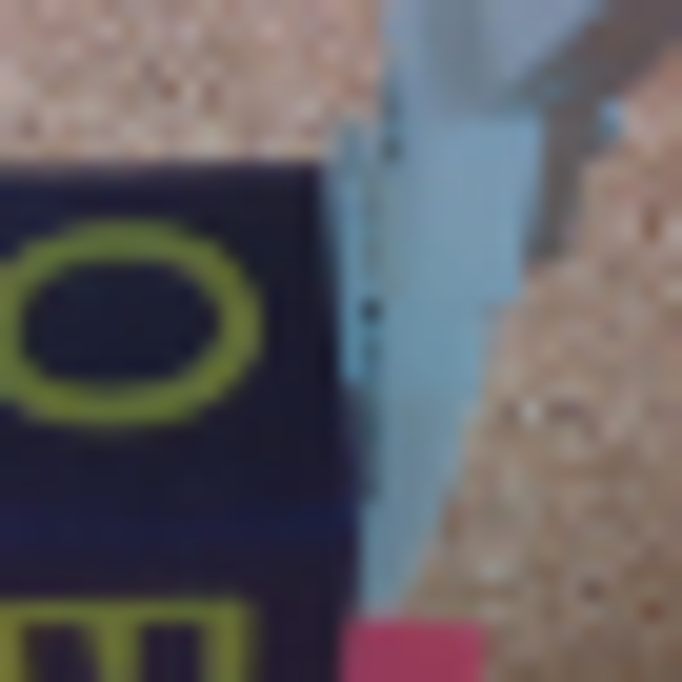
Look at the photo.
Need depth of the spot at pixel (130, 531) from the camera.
16.0 centimeters
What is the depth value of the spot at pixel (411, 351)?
16.0 centimeters
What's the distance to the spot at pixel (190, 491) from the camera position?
16.1 centimeters
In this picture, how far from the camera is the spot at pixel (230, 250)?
17.3 centimeters
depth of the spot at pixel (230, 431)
16.4 centimeters
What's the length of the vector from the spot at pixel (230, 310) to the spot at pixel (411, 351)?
1.7 centimeters
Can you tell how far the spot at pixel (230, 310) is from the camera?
17.0 centimeters
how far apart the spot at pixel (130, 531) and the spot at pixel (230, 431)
1.1 centimeters
